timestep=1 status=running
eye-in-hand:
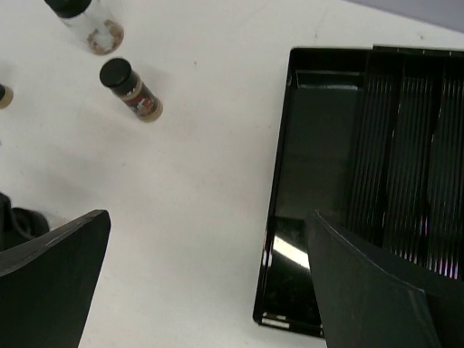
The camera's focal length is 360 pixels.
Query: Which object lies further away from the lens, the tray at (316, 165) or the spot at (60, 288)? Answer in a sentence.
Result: The more distant is the tray at (316, 165).
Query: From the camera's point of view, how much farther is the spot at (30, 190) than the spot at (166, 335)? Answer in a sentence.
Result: The gap is 9.8cm.
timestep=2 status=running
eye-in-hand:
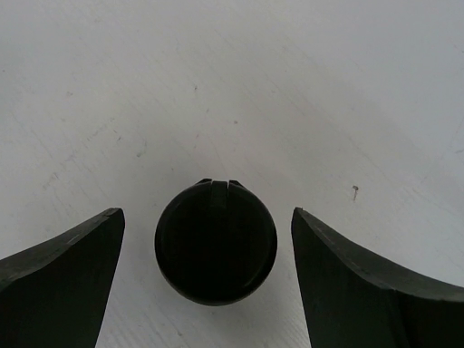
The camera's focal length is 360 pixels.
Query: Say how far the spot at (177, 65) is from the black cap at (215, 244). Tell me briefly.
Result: Roughly 17.0cm.
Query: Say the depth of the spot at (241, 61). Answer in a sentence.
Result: I'd say 25.0cm.
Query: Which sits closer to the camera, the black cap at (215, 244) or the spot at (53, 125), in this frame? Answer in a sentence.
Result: It's the black cap at (215, 244).
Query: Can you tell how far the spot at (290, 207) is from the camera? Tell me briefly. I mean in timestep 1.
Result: 43.1cm, roughly.
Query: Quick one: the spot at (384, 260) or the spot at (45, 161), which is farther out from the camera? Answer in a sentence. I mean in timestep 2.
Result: The spot at (45, 161) is the more distant one.
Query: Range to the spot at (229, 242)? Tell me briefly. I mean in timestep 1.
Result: Close to 43.6cm.
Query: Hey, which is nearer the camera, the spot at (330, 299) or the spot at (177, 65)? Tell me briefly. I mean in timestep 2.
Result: The spot at (330, 299), it seems.
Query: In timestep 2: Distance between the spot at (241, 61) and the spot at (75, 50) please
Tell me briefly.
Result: Roughly 11.9cm.
